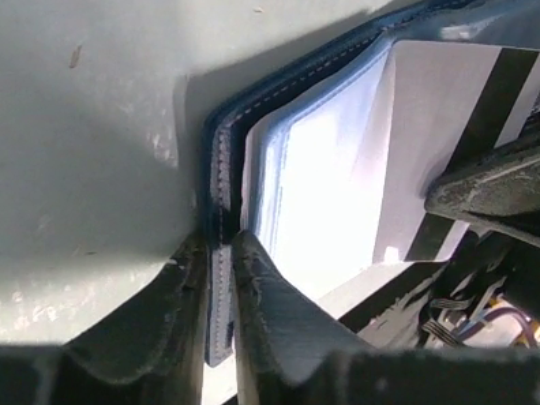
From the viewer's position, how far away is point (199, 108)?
0.123 metres

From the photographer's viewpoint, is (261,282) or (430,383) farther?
(261,282)

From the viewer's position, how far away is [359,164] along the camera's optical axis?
17.4 cm

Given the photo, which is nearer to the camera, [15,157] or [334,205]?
[15,157]

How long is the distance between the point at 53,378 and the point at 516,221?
0.191 m

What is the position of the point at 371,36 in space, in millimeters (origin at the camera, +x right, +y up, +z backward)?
(26, 43, -150)

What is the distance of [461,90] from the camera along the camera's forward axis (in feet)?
0.576

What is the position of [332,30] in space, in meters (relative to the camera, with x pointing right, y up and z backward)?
(0.015, 0.042, -0.141)

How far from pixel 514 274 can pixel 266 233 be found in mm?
292

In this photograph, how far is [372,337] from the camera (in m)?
0.312

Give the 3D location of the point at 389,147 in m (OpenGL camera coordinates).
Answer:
(0.035, 0.017, -0.178)

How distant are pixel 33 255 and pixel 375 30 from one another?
99mm

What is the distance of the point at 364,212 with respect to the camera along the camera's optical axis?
19.2 cm

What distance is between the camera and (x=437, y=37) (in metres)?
0.161

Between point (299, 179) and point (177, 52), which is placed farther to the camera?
point (299, 179)

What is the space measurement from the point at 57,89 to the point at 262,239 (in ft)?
0.235

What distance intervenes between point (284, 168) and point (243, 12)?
41mm

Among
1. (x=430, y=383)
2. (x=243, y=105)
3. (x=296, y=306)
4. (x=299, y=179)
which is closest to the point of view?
(x=430, y=383)

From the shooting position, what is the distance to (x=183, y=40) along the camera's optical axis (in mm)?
109

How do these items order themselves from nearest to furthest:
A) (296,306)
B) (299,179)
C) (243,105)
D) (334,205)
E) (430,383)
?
(430,383), (296,306), (243,105), (299,179), (334,205)

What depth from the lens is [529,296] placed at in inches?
15.24

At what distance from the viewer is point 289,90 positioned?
0.136 meters
